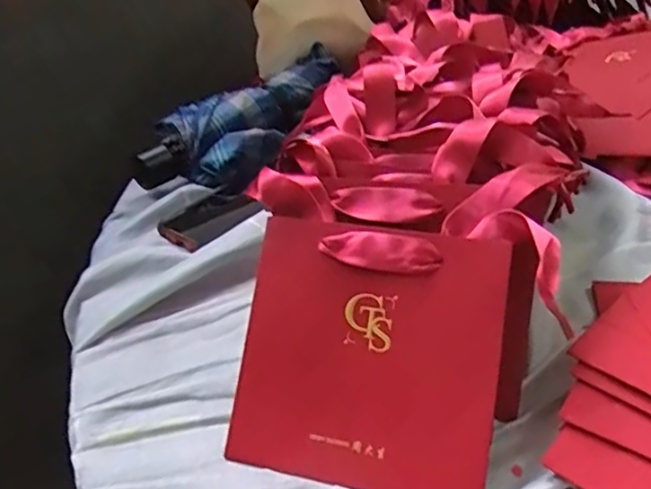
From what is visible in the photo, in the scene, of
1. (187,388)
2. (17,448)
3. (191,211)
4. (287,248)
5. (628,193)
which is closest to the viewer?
(287,248)

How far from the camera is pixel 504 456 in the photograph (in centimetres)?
32.3

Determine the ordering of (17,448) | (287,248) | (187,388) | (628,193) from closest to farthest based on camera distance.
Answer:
1. (287,248)
2. (187,388)
3. (628,193)
4. (17,448)

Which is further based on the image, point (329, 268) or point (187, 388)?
point (187, 388)

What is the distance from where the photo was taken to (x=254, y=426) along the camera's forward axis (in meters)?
0.331

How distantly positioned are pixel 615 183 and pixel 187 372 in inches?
15.18

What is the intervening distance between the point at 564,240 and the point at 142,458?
35.5cm

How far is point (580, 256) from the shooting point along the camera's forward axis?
0.460m

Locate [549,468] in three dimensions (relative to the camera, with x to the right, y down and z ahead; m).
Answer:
(0.114, 0.114, 0.302)

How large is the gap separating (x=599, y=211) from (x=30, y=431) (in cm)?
61.9

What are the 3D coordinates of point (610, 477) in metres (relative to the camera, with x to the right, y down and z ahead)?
(0.141, 0.115, 0.294)

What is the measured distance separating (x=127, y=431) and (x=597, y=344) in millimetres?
276

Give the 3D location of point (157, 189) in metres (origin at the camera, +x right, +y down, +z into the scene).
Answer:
(-0.163, -0.054, 0.579)

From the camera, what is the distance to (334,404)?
32.4 centimetres

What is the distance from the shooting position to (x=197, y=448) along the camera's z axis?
338 mm

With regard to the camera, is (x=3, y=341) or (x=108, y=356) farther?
(x=3, y=341)

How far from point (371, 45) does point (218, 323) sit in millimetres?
318

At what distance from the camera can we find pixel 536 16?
737 millimetres

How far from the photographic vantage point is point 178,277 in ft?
1.473

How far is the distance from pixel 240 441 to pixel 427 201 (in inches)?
6.69

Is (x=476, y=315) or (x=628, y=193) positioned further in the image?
(x=628, y=193)

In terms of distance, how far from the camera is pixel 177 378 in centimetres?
38.7

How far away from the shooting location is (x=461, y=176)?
339 mm
